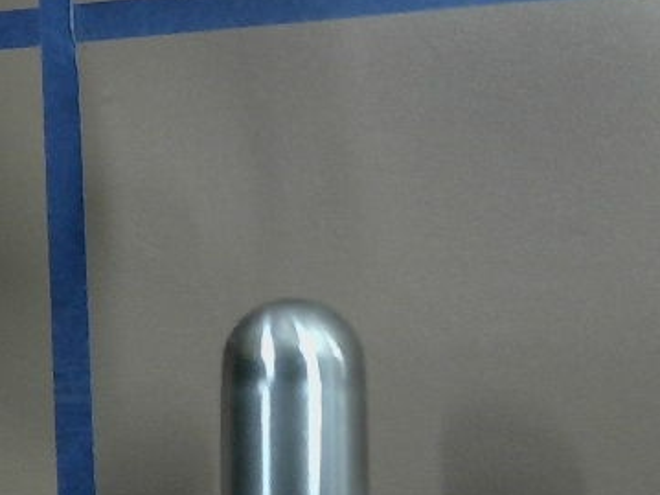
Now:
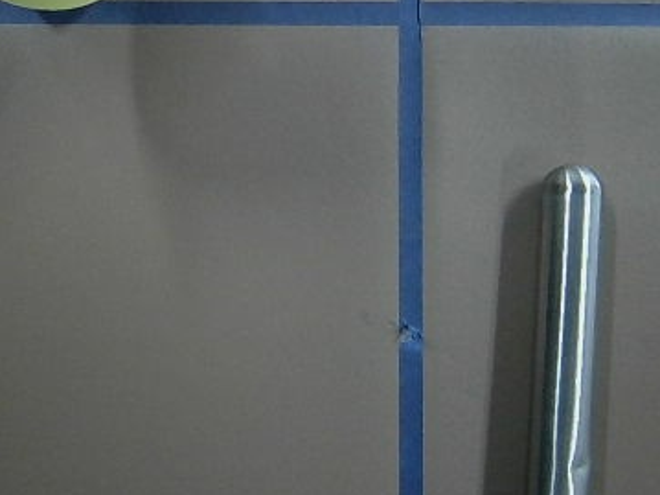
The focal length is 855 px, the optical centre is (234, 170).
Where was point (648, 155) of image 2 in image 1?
[486, 244]
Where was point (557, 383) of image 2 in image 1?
out of view
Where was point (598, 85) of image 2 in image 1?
[384, 122]
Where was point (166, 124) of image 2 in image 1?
out of view
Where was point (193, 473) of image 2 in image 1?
out of view
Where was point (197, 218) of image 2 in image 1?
out of view
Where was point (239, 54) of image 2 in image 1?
out of view
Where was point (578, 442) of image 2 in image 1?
out of view
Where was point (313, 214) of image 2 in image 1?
out of view
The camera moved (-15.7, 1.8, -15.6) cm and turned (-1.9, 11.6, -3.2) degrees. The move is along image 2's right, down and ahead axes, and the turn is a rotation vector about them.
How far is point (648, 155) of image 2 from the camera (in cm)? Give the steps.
In image 1: (486, 244)
Lens distortion: small
With the camera's turn undone = (486, 244) rotated by (1.9, -11.6, 3.2) degrees = (302, 222)
Disparity in x = 302 − 648 = -346 px
Pixels from centre = 302 − 234 = 68 px
Depth = (focal length × move right − pixels from centre × move ahead) / disparity = (855 × (-15.7) − 68 × (-15.6)) / (-346) = (-13423.5 − (-1060.8)) / (-346) = -12362.7 / (-346) = 35.7 cm
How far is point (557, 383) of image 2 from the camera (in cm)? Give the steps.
In image 1: out of view, so can't triangulate
Depth by eye ≈ 33.7 cm
